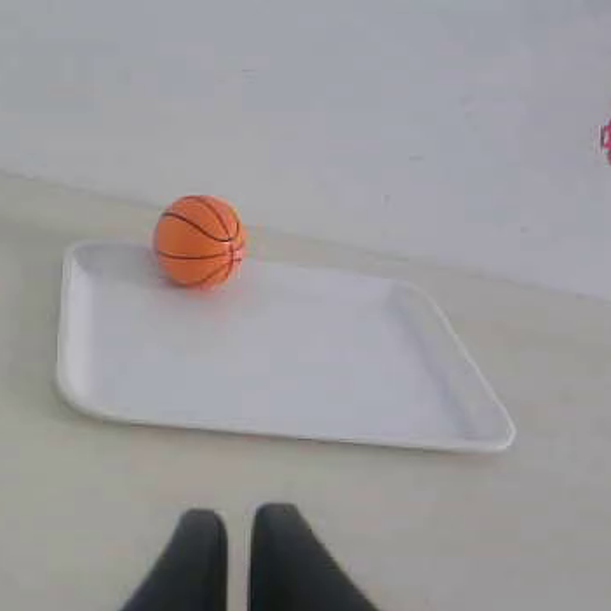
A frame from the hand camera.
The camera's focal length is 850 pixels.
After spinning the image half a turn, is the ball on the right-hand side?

yes

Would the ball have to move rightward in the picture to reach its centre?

yes

